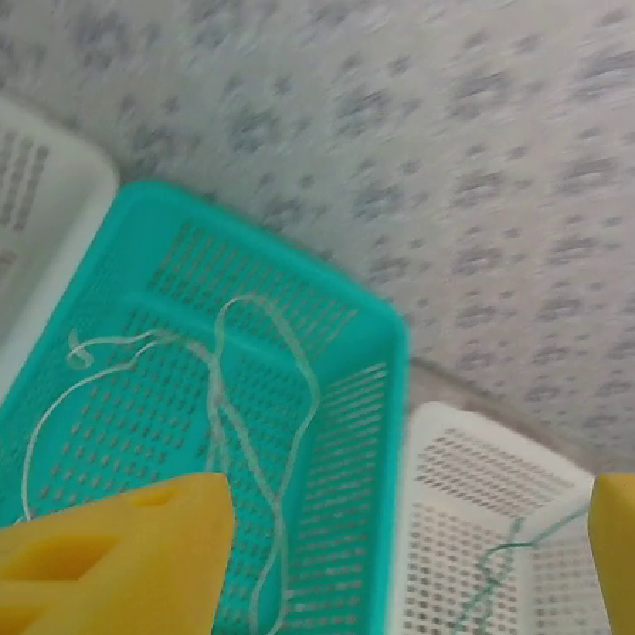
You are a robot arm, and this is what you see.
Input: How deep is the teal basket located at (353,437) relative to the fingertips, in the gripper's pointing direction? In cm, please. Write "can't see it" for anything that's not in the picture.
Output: 29.8
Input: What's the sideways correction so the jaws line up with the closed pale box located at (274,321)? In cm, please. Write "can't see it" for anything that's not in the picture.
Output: can't see it
